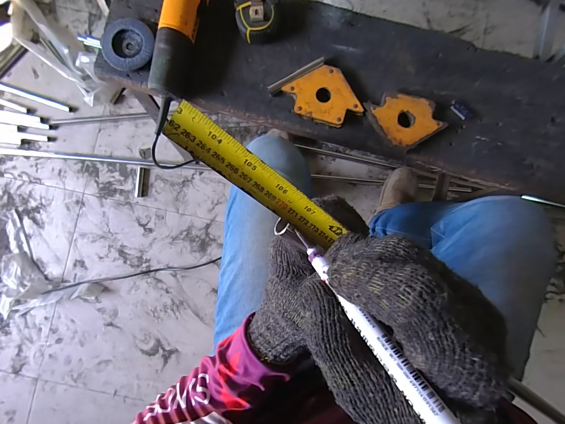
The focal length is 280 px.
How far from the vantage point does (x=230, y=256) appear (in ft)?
1.246

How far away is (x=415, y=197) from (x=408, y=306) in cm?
83.1

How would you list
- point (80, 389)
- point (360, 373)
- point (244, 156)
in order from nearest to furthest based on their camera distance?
1. point (360, 373)
2. point (244, 156)
3. point (80, 389)

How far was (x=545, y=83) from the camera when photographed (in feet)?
1.694

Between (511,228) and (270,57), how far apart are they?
48.2 centimetres

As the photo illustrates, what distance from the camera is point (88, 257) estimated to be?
0.876 m

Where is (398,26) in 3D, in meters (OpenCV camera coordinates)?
(0.218, -0.349, 0.517)

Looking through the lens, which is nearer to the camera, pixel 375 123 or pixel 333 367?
pixel 333 367

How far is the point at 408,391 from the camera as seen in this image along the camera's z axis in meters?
0.115

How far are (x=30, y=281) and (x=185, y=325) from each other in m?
0.484

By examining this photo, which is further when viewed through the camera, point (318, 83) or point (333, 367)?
point (318, 83)

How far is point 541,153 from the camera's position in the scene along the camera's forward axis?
20.10 inches

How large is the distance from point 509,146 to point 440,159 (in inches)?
5.10

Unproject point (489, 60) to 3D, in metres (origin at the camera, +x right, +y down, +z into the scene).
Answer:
(0.389, -0.284, 0.517)

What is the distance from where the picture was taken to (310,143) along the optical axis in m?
0.900

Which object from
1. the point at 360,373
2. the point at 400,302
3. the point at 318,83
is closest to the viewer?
the point at 400,302

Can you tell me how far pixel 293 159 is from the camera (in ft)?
1.275

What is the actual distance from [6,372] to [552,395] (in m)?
1.695

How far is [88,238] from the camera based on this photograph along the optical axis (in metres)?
0.877

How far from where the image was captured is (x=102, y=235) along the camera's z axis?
2.882 ft

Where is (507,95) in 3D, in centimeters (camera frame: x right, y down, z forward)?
(42.0, -21.7, 51.4)

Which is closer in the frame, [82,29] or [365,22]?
[365,22]

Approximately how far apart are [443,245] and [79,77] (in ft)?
3.573
